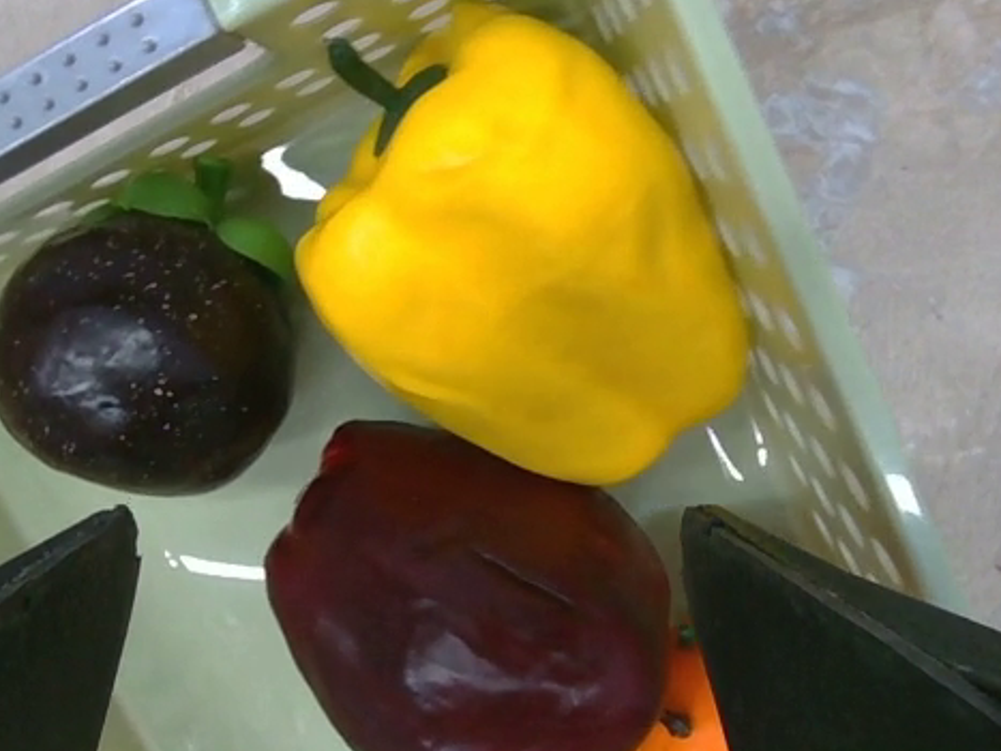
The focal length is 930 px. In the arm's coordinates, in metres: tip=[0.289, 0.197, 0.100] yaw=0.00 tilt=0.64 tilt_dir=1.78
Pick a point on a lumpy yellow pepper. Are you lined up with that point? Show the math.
Lumpy yellow pepper: at (513, 269)
Going straight down, the gripper lands at: (442, 435)
Error right in the picture: about 0.015 m
Error up in the picture: about 0.037 m
Picture right, in the arm's axes = (cos(yaw), sin(yaw)) = (cos(0.00), sin(0.00)) = (1.000, 0.000)
Picture up, in the arm's axes = (-sin(yaw), cos(yaw)) = (0.000, 1.000)
Move = error right * picture right + error up * picture up = 0.015 * (1.000, 0.000) + 0.037 * (0.000, 1.000) = (0.015, 0.037) m
Target = tip + move = (0.289, 0.197) + (0.015, 0.037) = (0.304, 0.234) m
Length of the move = sqrt(0.015^2 + 0.037^2) = 0.040 m
Lined up (within 0.02 m)? 0.040 >= 0.02, so no
